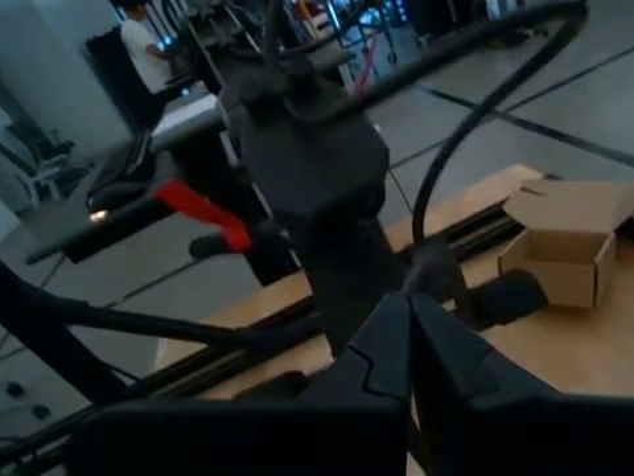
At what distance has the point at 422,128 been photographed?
300.0 centimetres

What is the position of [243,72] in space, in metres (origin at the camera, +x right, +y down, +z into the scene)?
(-0.056, -0.129, 0.341)

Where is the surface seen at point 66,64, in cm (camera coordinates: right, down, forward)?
(-253.8, -177.4, 464.6)

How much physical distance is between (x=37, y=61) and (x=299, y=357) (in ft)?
17.159

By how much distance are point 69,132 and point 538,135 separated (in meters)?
4.727

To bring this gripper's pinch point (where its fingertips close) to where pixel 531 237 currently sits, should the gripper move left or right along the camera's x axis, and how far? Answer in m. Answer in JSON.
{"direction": "right", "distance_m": 0.259}

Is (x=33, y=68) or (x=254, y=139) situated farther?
(x=33, y=68)

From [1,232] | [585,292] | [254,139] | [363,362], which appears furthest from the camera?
[1,232]

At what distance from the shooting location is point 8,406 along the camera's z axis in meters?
2.080

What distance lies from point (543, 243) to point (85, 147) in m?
5.382

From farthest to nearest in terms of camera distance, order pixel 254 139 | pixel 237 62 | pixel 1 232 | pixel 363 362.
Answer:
1. pixel 1 232
2. pixel 237 62
3. pixel 254 139
4. pixel 363 362

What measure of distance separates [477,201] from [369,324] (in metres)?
0.701

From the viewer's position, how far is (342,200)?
184mm

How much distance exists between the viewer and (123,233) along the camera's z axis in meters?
0.907

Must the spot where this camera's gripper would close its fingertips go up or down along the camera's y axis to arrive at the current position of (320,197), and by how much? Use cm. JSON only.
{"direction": "up", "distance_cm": 3.6}

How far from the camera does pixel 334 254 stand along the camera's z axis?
235mm

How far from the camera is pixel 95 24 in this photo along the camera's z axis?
4.565 meters

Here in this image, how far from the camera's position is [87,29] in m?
4.567

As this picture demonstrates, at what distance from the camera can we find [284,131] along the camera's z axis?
0.644ft

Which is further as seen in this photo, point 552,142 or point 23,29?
point 23,29

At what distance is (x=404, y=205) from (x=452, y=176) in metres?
0.332

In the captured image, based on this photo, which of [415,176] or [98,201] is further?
[415,176]

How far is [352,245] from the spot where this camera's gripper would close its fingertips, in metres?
0.132

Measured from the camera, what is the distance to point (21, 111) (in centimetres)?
476.9

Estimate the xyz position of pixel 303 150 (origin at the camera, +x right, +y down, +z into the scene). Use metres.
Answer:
(-0.006, -0.039, 0.192)

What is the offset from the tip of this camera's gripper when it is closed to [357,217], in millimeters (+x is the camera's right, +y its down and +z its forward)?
(-1, -30, 117)

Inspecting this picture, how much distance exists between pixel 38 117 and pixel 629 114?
531.2 centimetres
